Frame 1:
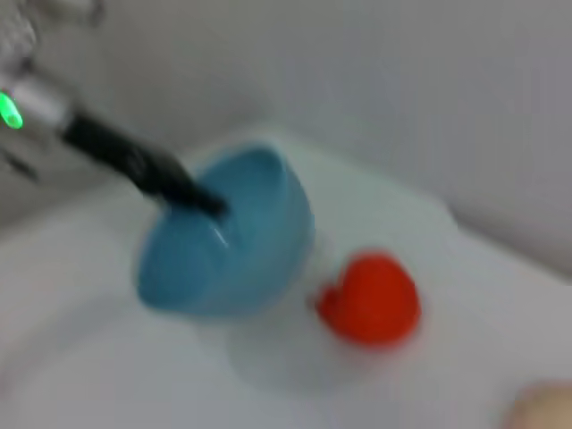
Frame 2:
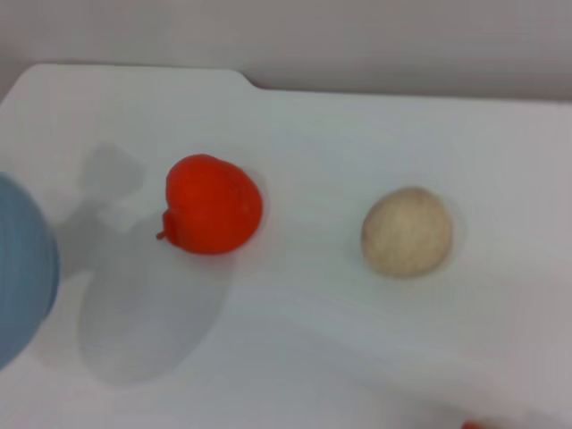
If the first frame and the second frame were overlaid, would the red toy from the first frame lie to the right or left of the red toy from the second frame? Right.
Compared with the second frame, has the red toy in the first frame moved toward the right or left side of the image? Right.
